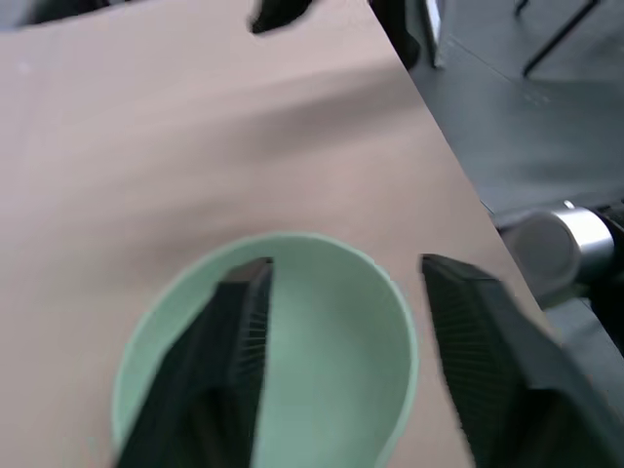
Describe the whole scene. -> A pale green bowl that looks empty sits on a light brownish table, with two blurry dark gripper fingers in front of it. Past the table's right edge there is a grey floor and a rounded silver and black object. Another dark object is partly visible at the top of the view.
how far away is the green bowl located at (327, 370) from the camera in this shot
Report lengths in m. No need to be exact. Format: JSON -> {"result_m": 0.21}
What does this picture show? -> A robot gripper's two dark fingers reach over a pale green bowl on a light brownish tabletop.
Is it the case that the spot at (180, 336) is closer to the camera than the spot at (393, 154)? Format: JSON -> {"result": true}
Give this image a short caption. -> Gripper over a pale green bowl
